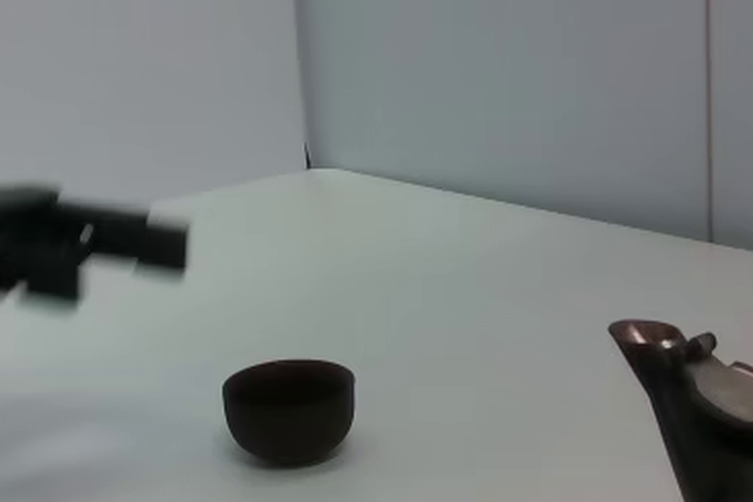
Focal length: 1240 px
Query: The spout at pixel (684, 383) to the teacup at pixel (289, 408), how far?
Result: Measured in 3D, the distance from the spout to the teacup is 7.3 inches.
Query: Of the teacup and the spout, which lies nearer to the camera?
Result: In the depth comparison of the teacup and the spout, the closer one is the spout.
